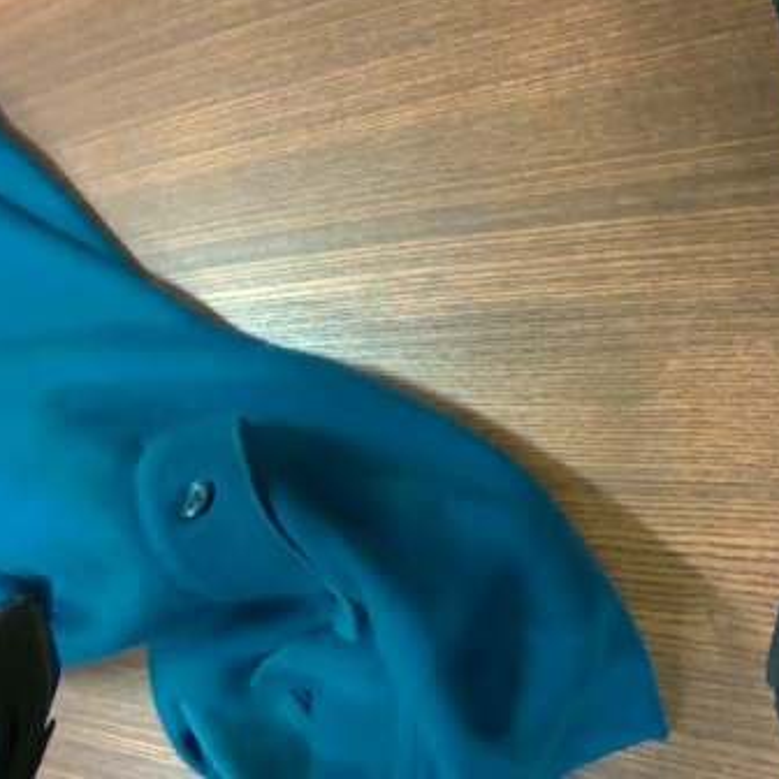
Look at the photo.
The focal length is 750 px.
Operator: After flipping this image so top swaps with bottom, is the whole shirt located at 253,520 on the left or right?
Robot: left
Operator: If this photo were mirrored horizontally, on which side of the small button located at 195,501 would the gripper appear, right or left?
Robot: left
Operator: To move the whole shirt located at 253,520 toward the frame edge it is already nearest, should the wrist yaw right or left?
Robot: right
